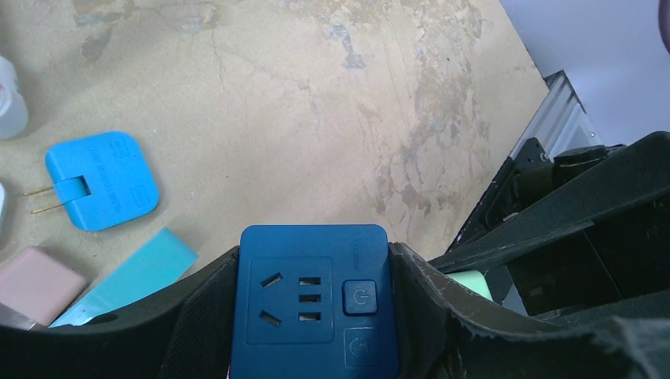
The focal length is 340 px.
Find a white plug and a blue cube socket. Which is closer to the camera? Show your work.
White plug: pixel (17, 114), depth ≈ 20.9 cm
Blue cube socket: pixel (314, 319), depth ≈ 11.9 cm
Compare the depths: 11.9 < 20.9
Closer to the camera: blue cube socket
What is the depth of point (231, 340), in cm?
12.1
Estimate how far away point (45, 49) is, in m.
0.242
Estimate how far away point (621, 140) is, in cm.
64.1
